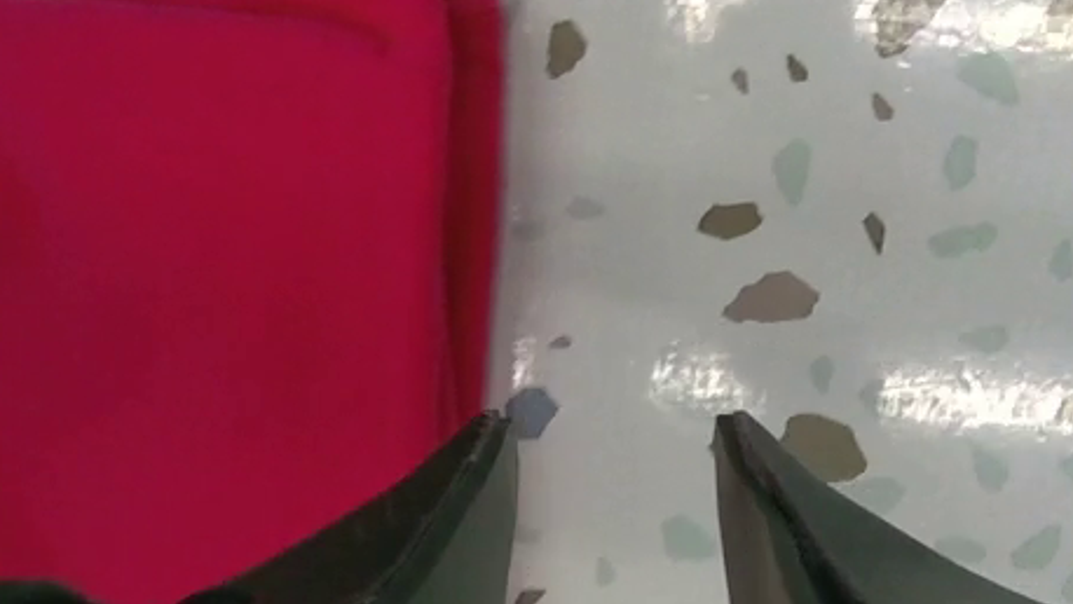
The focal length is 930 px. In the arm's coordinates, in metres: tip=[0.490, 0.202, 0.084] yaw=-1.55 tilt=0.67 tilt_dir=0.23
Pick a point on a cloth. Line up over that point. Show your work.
Cloth: pixel (176, 200)
Spot straight below the gripper: (662, 331)
Gap right in the picture: about -0.100 m
Gap up in the picture: about 0.031 m
Picture right, in the arm's axes = (cos(yaw), sin(yaw)) = (cos(-1.55), sin(-1.55)) = (0.021, -1.000)
Picture up, in the arm's axes = (-sin(yaw), cos(yaw)) = (1.000, 0.021)
Move = gap right * picture right + gap up * picture up = -0.100 * (0.021, -1.000) + 0.031 * (1.000, 0.021) = (0.029, 0.101) m
Goal = tip + move = (0.490, 0.202) + (0.029, 0.101) = (0.519, 0.303) m
Length of the move = sqrt(0.029^2 + 0.101^2) = 0.105 m
Lined up before moving (within 0.02 m)? 0.105 >= 0.02, so no
